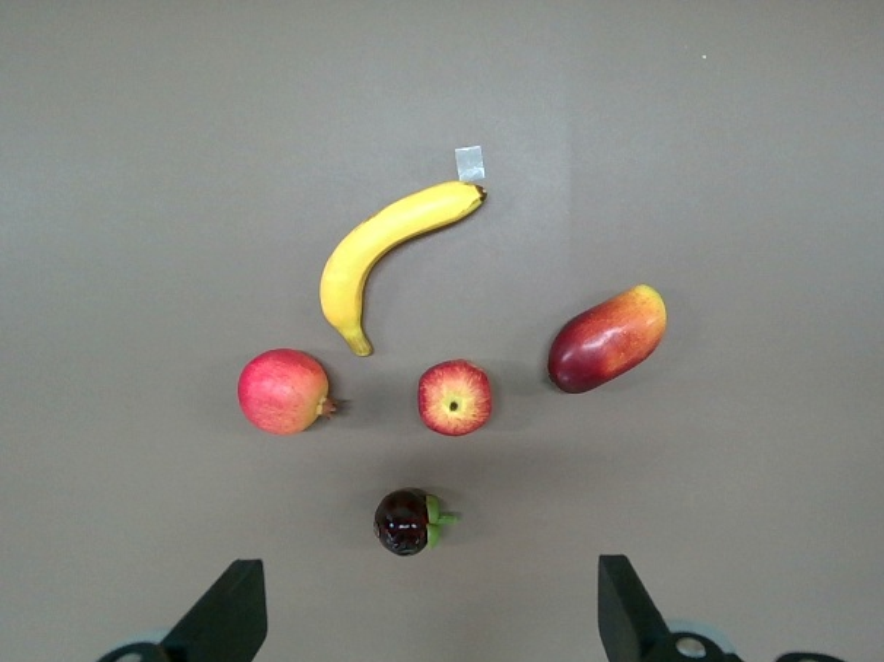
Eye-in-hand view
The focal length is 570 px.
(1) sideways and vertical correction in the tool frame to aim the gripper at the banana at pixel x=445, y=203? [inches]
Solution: left 0.5 inches; up 6.5 inches
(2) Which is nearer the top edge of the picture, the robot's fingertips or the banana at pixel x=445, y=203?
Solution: the banana at pixel x=445, y=203
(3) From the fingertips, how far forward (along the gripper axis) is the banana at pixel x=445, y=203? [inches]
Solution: 13.4 inches
